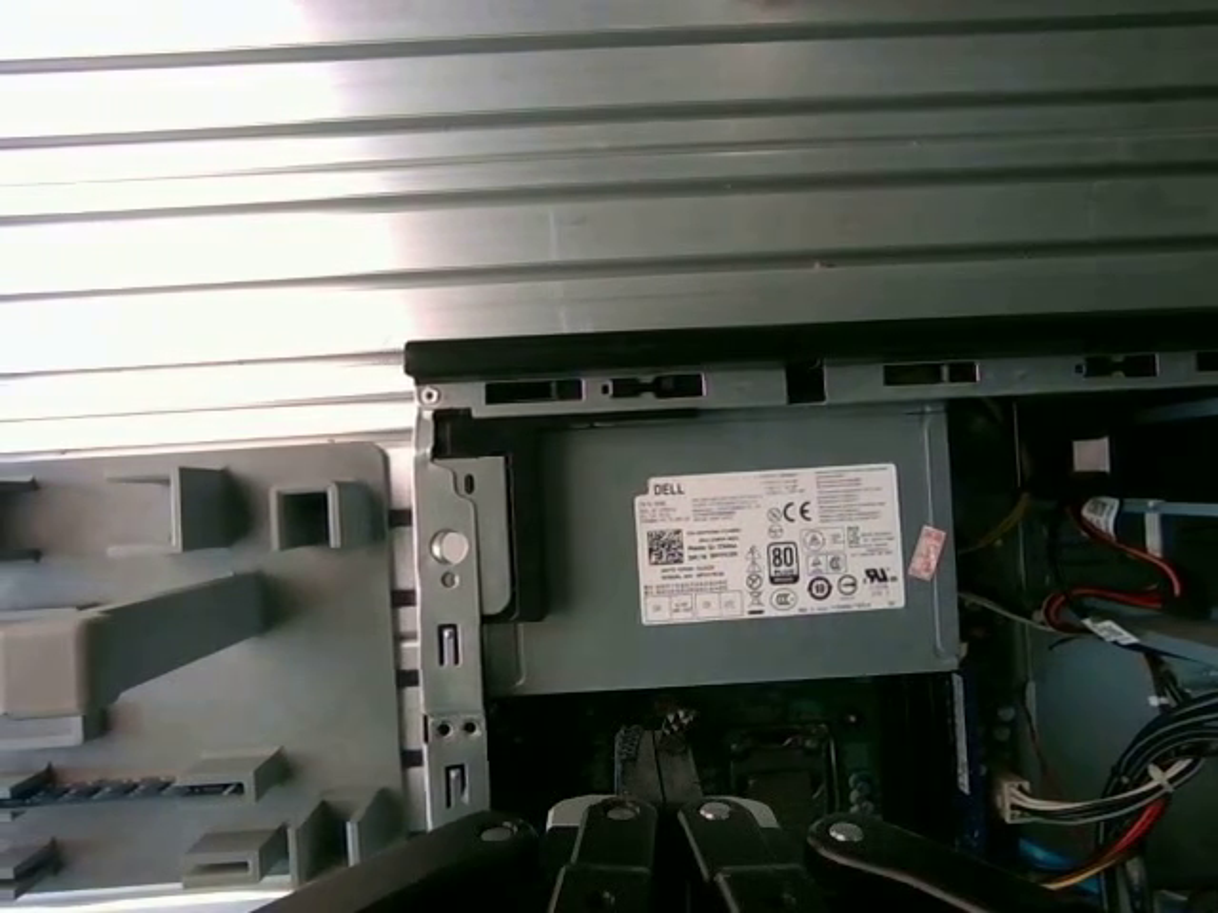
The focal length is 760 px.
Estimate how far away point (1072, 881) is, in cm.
31.6
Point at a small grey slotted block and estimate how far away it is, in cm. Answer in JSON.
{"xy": [200, 493], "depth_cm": 34.5}
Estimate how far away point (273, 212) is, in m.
0.378
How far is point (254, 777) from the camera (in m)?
0.341
